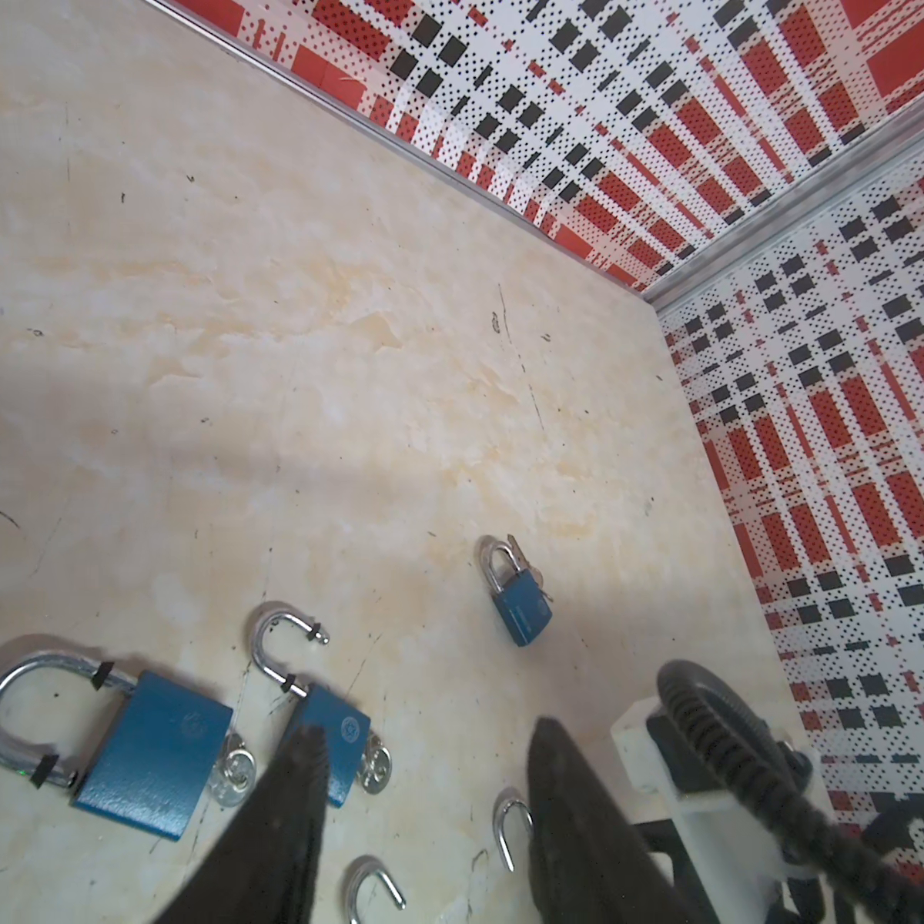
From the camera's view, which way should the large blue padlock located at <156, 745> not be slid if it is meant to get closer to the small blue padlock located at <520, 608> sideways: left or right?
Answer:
left
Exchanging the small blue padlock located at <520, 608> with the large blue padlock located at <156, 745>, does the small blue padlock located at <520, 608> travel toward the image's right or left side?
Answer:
left
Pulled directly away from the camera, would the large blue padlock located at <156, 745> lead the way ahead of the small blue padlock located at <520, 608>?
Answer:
no
